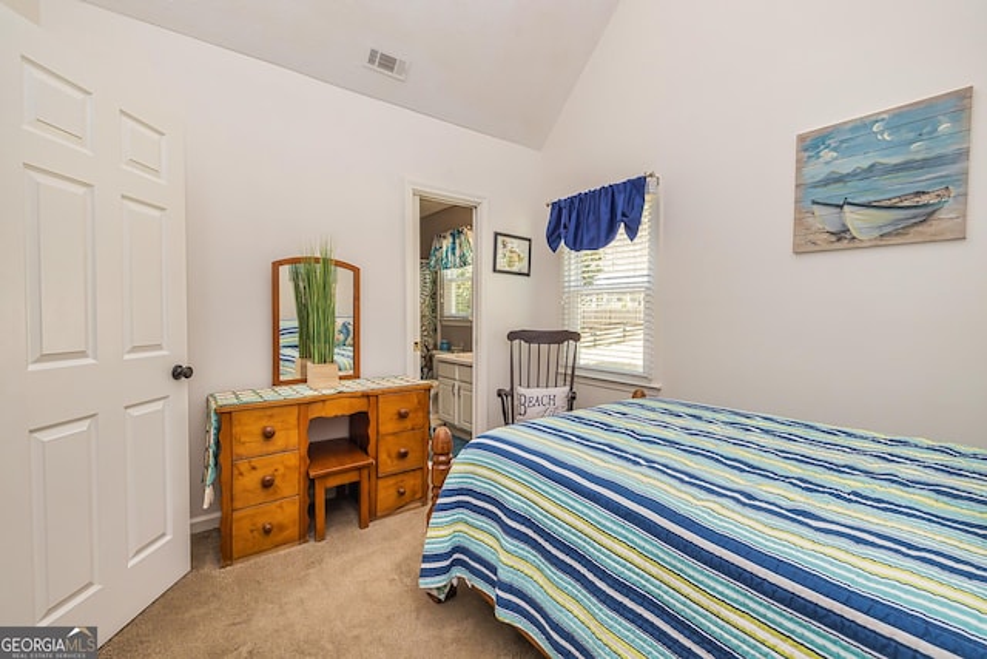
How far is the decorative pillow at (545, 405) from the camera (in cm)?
299.8
